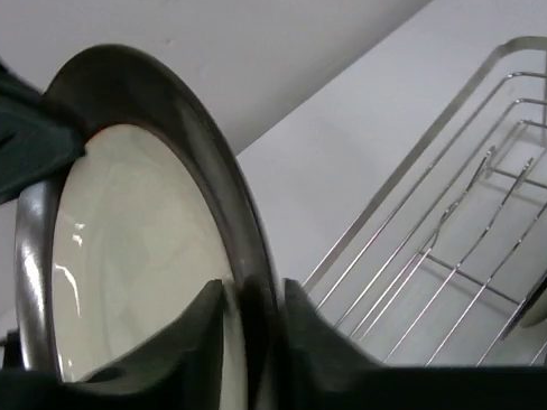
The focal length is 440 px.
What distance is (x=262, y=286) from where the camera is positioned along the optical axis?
118 mm

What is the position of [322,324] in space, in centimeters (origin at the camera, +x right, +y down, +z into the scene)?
(1.1, 2.7, 10.0)

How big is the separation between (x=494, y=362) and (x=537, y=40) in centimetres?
26.6

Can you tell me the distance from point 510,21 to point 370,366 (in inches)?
23.85

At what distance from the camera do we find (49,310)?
24.4 centimetres

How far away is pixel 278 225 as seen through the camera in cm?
54.9

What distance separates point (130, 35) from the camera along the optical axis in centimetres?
56.3

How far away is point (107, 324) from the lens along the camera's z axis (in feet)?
0.715

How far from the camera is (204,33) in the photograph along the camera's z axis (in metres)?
0.594

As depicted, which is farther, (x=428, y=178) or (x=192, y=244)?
(x=428, y=178)

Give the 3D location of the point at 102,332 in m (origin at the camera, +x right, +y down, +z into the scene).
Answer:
(-0.087, 0.065, 0.220)

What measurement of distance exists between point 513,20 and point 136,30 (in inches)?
18.34

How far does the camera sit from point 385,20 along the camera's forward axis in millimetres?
680

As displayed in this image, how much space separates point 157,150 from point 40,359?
6.14 inches

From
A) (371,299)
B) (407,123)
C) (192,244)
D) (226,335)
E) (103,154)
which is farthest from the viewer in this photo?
(407,123)

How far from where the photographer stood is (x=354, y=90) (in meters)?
0.628

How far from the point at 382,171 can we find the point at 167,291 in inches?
15.17

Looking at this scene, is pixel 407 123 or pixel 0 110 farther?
pixel 407 123

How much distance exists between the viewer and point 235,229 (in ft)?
0.411

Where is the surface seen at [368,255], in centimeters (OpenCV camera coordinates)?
(9.9, 5.4, 46.3)

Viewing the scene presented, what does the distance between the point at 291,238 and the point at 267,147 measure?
0.180 m

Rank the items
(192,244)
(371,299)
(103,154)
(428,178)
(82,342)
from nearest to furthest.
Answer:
(192,244)
(103,154)
(82,342)
(371,299)
(428,178)

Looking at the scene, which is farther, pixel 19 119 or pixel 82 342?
pixel 82 342
